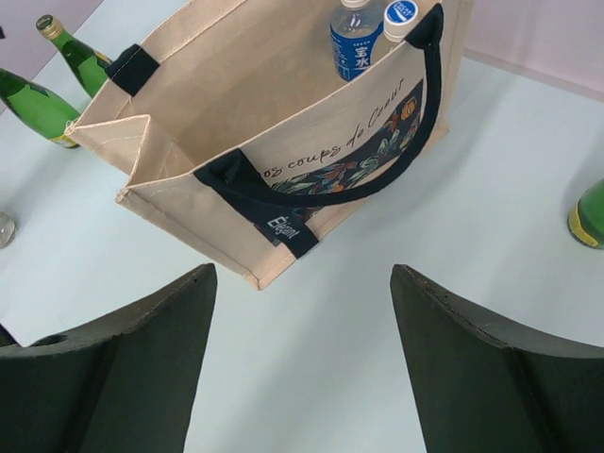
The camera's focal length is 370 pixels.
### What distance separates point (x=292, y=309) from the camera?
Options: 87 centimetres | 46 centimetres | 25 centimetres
46 centimetres

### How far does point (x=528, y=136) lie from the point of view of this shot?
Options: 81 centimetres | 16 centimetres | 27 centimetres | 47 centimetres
47 centimetres

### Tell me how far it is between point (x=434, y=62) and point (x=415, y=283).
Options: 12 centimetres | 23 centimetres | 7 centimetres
23 centimetres

